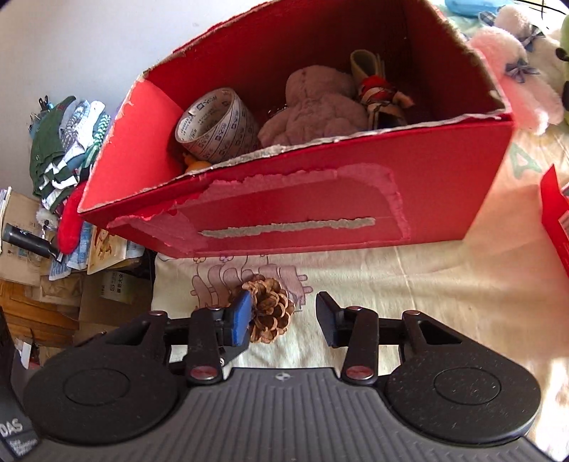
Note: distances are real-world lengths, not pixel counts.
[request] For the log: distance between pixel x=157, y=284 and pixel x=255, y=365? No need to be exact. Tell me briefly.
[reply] It's about 162 millimeters.
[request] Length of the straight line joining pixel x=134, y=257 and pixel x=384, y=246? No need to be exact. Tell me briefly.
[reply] 354 millimeters or so.
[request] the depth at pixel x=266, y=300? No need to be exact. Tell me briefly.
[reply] It's roughly 178 millimeters from the lens.
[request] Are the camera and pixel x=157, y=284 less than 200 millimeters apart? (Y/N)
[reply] N.
